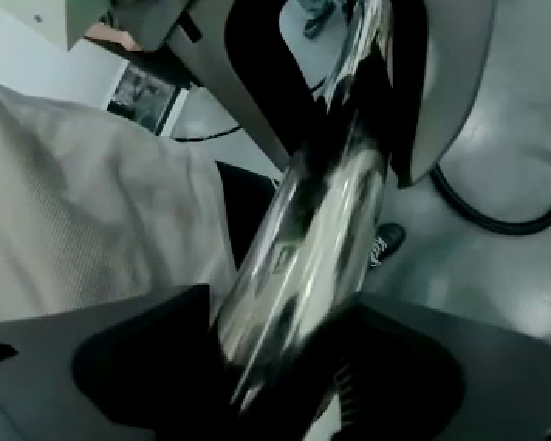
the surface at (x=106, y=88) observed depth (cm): 155
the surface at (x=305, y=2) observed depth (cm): 95
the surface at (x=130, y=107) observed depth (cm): 183
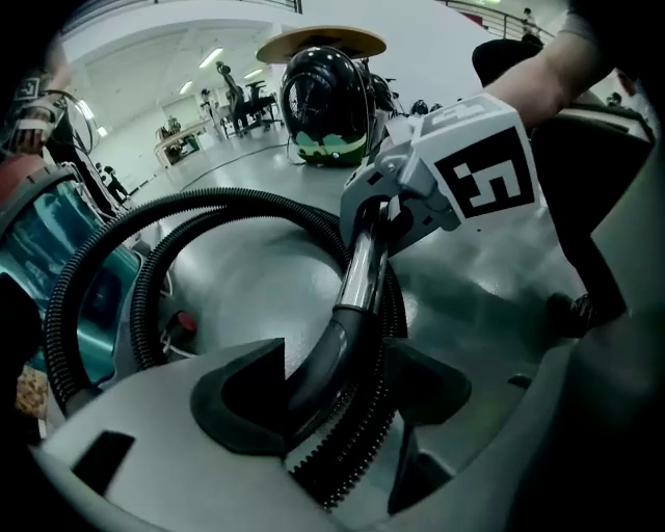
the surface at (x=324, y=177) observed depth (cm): 50
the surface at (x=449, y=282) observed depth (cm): 24
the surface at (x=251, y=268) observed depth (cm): 29
